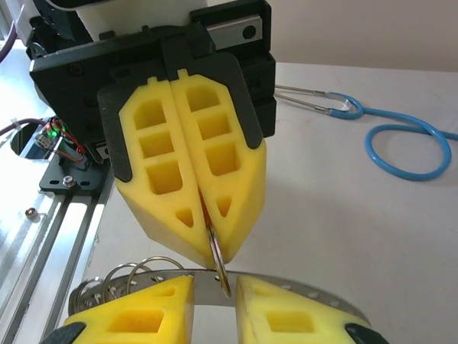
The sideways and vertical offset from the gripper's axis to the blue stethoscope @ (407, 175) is 25 centimetres to the right and 9 centimetres down.
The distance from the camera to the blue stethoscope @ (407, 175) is 38 centimetres.
